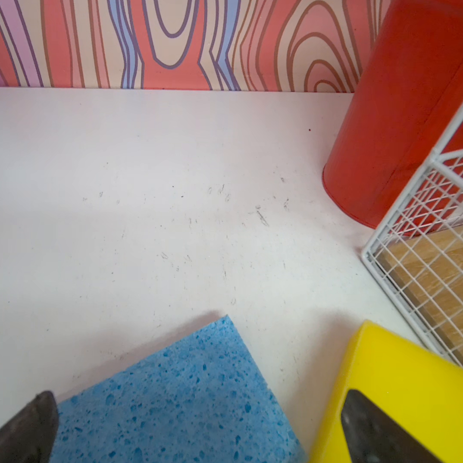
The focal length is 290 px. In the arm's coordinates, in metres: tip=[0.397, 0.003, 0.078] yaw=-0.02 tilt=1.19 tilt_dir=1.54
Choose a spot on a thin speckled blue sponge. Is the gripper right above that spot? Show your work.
Thin speckled blue sponge: pixel (174, 435)
Going straight down, the gripper lands at: (192, 445)
Offset right in the picture ≈ -0.008 m
Offset up in the picture ≈ 0.004 m
Picture right, in the arm's axes = (cos(yaw), sin(yaw)) = (cos(-0.02), sin(-0.02)) = (1.000, -0.020)
Picture up, in the arm's axes = (-sin(yaw), cos(yaw)) = (0.020, 1.000)
Move = offset right × picture right + offset up × picture up = -0.008 × (1.000, -0.020) + 0.004 × (0.020, 1.000) = (-0.008, 0.004) m
New position = tip + move = (0.397, 0.003) + (-0.008, 0.004) = (0.389, 0.007) m
Distance to move = √((-0.008)² + 0.004²) = 0.009 m
Lined up (within 0.02 m)? 0.009 < 0.02, so yes
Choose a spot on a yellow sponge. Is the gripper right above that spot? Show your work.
Yellow sponge: pixel (456, 413)
Going straight down, the gripper lands at: (192, 445)
Offset right in the picture ≈ 0.124 m
Offset up in the picture ≈ 0.008 m
Picture right, in the arm's axes = (cos(yaw), sin(yaw)) = (cos(-0.02), sin(-0.02)) = (1.000, -0.020)
Picture up, in the arm's axes = (-sin(yaw), cos(yaw)) = (0.020, 1.000)
Move = offset right × picture right + offset up × picture up = 0.124 × (1.000, -0.020) + 0.008 × (0.020, 1.000) = (0.124, 0.006) m
New position = tip + move = (0.397, 0.003) + (0.124, 0.006) = (0.521, 0.009) m
Distance to move = √(0.124² + 0.006²) = 0.124 m
Lined up (within 0.02 m)? 0.124 ≥ 0.02, so no
